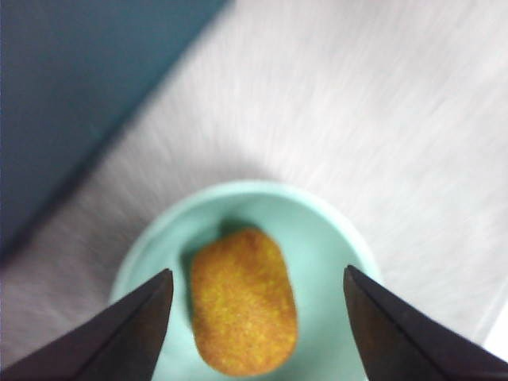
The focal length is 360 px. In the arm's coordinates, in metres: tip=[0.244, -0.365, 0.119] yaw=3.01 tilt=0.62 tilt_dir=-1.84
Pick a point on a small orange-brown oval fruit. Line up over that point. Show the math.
Small orange-brown oval fruit: pixel (244, 302)
Where the gripper would land: (252, 279)
Gap right in the image ≈ -0.004 m
Gap up in the image ≈ -0.011 m
Image right, in the arm's axes = (cos(yaw), sin(yaw)) = (cos(3.01), sin(3.01)) = (-0.991, 0.131)
Image up, in the arm's axes = (-sin(yaw), cos(yaw)) = (-0.131, -0.991)
Move = gap right × image right + gap up × image up = -0.004 × (-0.991, 0.131) + (-0.011) × (-0.131, -0.991) = (0.005, 0.010) m
Goal = tip + move = (0.244, -0.365) + (0.005, 0.010) = (0.249, -0.355) m
Distance to move = √(0.005² + 0.010²) = 0.011 m
Already lined up (within 0.02 m)? 0.011 < 0.02, so yes
